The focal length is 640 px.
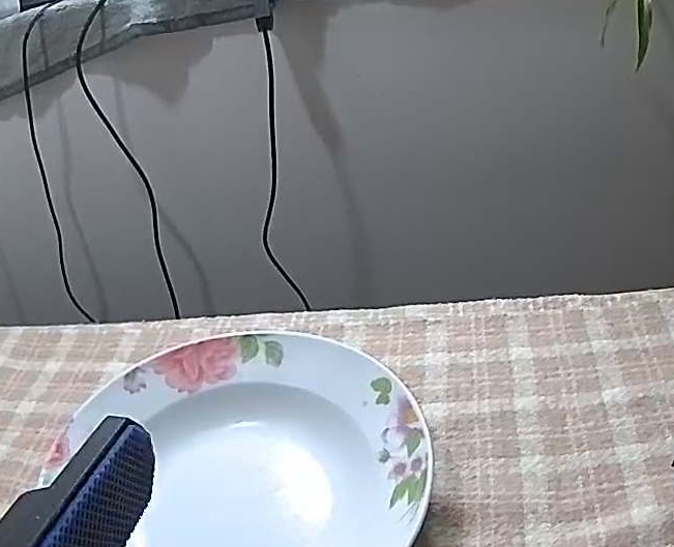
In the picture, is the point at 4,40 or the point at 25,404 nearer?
the point at 25,404

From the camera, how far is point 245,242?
1.919 ft

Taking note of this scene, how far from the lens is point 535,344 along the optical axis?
0.340m

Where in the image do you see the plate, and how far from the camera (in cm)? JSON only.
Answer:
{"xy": [399, 474], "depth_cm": 25.2}

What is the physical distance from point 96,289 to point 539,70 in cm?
47.8

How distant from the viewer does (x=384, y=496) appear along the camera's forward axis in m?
0.249

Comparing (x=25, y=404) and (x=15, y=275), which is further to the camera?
(x=15, y=275)

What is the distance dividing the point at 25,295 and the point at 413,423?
1.786 ft

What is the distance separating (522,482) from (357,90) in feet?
1.105

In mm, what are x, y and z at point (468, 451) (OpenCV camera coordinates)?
(61, 85, 289)

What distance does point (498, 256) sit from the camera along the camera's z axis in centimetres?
56.6

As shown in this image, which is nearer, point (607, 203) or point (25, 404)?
point (25, 404)

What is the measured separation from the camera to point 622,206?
52.3 cm

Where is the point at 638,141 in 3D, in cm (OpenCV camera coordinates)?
(25.3, -11.2, 48.8)

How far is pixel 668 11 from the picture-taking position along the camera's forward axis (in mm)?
422

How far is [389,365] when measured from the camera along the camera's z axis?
13.73 inches

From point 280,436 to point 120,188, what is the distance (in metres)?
0.351

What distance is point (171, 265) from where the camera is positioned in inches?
23.96
